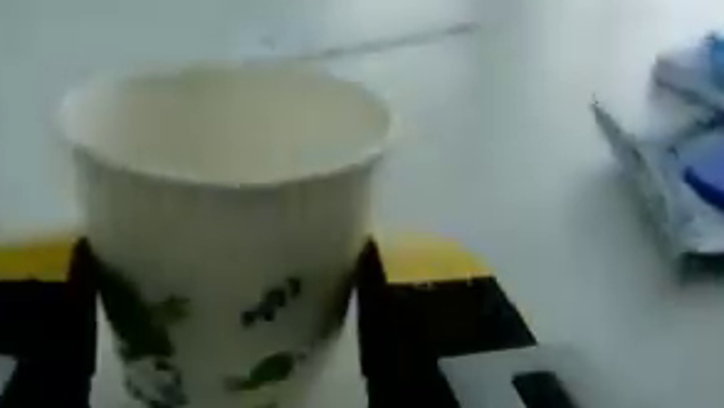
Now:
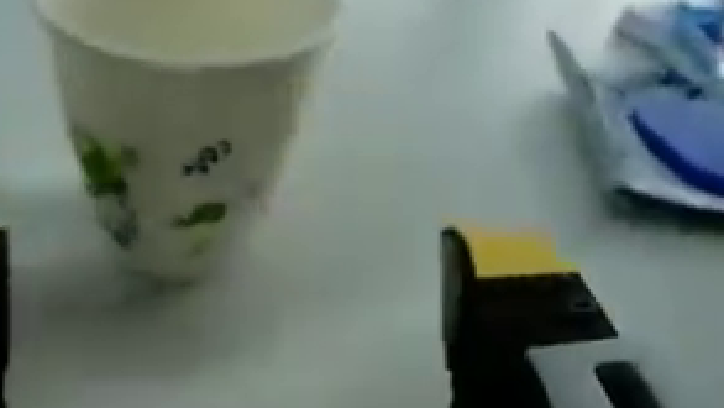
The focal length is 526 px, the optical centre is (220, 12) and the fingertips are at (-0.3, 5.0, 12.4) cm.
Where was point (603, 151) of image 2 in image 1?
[665, 219]
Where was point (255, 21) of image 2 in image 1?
[303, 140]
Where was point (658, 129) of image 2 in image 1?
[714, 180]
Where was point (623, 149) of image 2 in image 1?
[685, 212]
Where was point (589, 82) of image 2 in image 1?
[638, 148]
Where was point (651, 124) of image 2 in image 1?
[706, 177]
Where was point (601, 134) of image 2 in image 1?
[660, 201]
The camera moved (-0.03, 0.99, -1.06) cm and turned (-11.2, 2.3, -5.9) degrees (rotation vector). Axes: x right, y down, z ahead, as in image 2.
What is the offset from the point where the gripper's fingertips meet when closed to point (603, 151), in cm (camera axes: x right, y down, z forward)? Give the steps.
Match in image 1: (665, 219)
Lens distortion: too large to triangulate
Estimated depth ~ 16.5 cm
Right of the camera ~ 15.4 cm
Down from the camera ~ 5.6 cm
Offset = (right, down, depth) - fingertips = (15.4, 5.6, 16.5) - (-0.3, 5.0, 12.4) = (15.7, 0.6, 4.1) cm
Between the fingers? no
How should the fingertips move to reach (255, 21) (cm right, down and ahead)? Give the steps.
Match in image 1: (303, 140)
Lens distortion: too large to triangulate
Estimated depth ~ 13.2 cm
Right of the camera = (x - centre x) * depth / focal length = (255 - 220) * 13.2 / 526 = 0.9 cm
Down from the camera = (y - centre y) * depth / focal length = (21 - 12) * 13.2 / 526 = 0.2 cm
Offset = (right, down, depth) - fingertips = (0.9, 0.2, 13.2) - (-0.3, 5.0, 12.4) = (1.2, -4.8, 0.8) cm
Between the fingers? no
